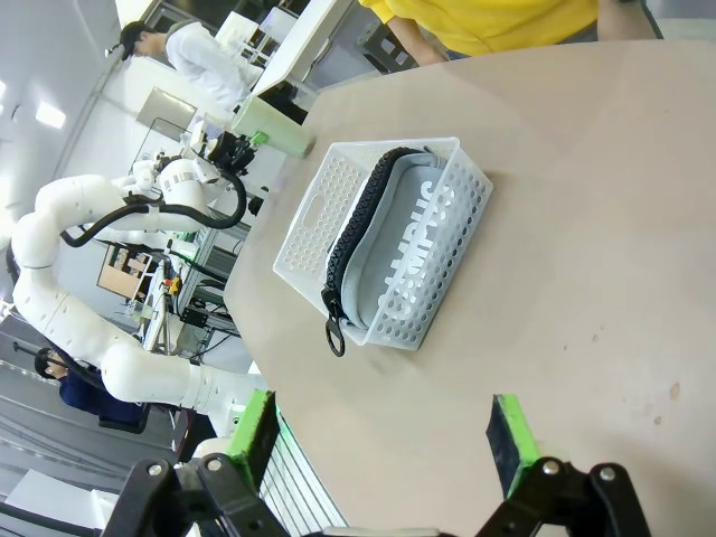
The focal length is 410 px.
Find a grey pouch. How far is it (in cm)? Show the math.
Position in the image: (364, 252)
Edges: (327, 339), (415, 150)
Size in pixels = √((415 − 327)² + (339 − 150)²) = 208 px
Actual size ≈ 21.6 cm
Distance = focal length × actual size ÷ size in pixels = 410 × 21.6 ÷ 208 = 42.6 cm
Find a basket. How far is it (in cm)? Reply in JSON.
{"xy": [449, 212], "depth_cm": 37.4}
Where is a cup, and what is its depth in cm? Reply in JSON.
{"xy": [257, 118], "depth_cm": 79.5}
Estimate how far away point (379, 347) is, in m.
0.457
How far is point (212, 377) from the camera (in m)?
0.849
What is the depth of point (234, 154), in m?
0.882
